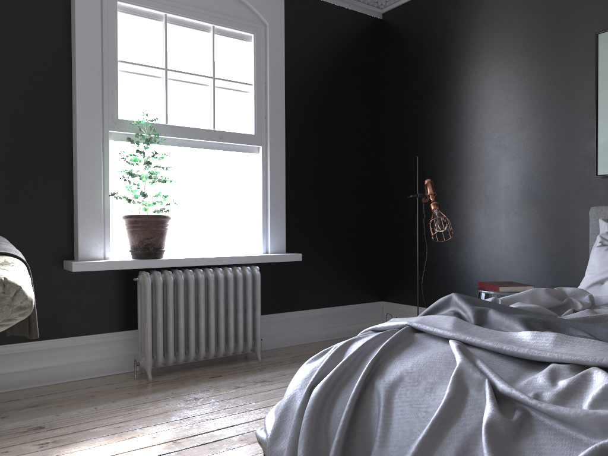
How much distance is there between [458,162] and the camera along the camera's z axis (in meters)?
5.04

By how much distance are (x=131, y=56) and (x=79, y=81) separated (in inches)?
19.1

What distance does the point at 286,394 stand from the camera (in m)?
2.36

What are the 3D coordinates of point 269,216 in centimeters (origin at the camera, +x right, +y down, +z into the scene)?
(-32, -20, 486)

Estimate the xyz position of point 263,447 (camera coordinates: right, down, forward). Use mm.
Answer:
(-193, 1006, 2535)

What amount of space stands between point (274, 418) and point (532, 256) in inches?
117

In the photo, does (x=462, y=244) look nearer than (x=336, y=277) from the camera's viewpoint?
Yes

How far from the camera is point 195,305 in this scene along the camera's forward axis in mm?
4286

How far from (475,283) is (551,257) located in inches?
30.7

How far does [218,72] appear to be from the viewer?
15.1 feet

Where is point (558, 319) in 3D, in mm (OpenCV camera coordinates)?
(1093, 346, 2261)

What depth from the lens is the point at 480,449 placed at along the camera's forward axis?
1.64 meters

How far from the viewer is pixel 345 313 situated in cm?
556

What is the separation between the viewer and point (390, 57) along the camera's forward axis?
5743mm

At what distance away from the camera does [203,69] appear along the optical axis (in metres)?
4.51

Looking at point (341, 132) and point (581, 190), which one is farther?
point (341, 132)

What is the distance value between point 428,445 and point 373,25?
5057mm

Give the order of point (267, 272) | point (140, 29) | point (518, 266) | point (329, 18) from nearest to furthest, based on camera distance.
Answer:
point (140, 29)
point (518, 266)
point (267, 272)
point (329, 18)

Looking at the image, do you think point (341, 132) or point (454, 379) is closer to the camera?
point (454, 379)

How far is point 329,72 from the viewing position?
5416 mm

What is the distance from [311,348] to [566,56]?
331cm

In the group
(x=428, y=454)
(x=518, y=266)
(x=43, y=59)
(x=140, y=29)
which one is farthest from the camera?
(x=518, y=266)

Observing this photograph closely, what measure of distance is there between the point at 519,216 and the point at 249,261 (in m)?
2.36
